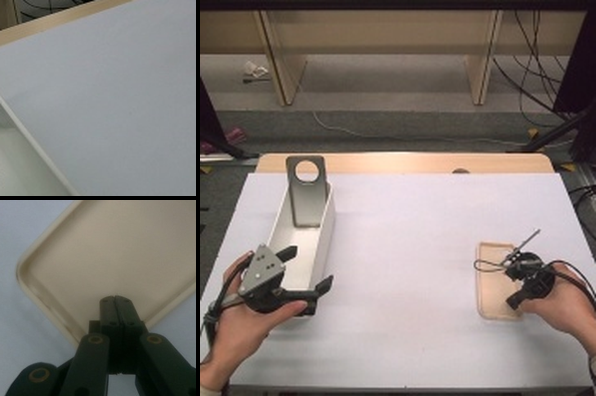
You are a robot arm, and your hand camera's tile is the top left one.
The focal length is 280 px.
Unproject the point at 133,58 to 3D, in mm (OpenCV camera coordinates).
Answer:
(50, -55, 391)

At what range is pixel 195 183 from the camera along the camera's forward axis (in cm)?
23.0

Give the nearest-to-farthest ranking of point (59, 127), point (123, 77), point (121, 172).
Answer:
1. point (121, 172)
2. point (59, 127)
3. point (123, 77)

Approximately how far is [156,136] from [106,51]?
175 millimetres

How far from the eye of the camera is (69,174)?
0.239m

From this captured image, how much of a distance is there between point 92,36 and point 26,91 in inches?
6.39

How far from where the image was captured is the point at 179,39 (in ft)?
1.424

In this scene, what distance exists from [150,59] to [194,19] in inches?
6.22

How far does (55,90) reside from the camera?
1.095ft

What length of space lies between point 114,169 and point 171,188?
0.049 metres

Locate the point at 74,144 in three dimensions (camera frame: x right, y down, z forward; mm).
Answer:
(-22, 44, 266)

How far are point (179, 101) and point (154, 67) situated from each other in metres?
0.075

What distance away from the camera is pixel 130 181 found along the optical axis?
23.3 cm

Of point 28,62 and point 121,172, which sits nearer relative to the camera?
point 121,172

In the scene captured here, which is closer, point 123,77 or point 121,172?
point 121,172

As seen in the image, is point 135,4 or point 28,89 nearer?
point 28,89

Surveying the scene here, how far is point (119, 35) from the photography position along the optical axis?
44.7 cm

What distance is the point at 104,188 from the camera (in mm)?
227

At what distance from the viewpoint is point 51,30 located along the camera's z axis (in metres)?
0.465

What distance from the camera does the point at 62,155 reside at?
255 mm

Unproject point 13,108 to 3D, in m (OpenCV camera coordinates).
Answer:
(-0.095, 0.012, 0.309)

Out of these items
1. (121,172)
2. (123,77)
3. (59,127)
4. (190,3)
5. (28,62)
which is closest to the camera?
(121,172)

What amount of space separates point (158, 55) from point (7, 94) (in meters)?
0.212
